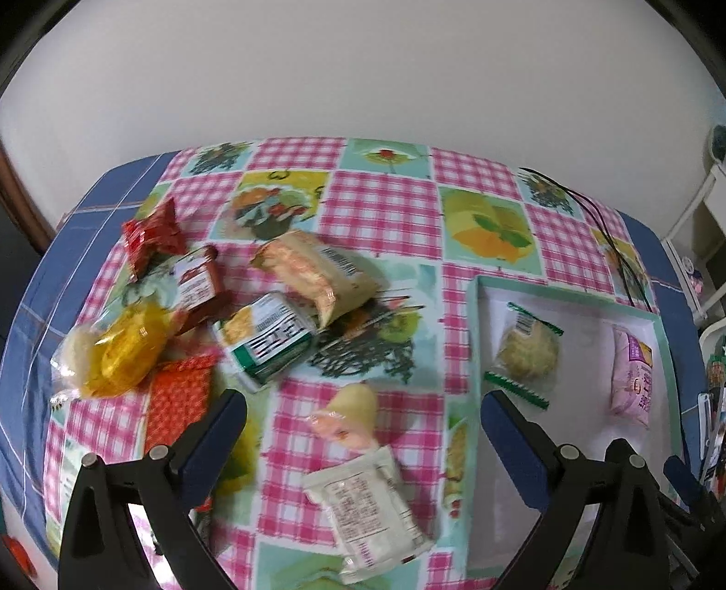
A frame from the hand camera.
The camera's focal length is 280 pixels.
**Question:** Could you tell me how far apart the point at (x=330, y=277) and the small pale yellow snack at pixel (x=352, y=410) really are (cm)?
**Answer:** 9.1 cm

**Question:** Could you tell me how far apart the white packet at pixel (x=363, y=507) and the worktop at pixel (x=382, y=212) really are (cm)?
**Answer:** 26.1 cm

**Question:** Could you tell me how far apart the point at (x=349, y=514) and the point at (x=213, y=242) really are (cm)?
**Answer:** 27.3 cm

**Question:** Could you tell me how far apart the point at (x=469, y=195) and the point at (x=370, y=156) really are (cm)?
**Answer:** 13.5 cm

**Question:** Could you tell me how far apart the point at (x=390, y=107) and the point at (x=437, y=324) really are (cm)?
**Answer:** 30.5 cm

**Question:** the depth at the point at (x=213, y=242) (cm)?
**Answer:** 26.3 cm

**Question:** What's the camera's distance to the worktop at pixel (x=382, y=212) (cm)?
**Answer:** 28.5 cm

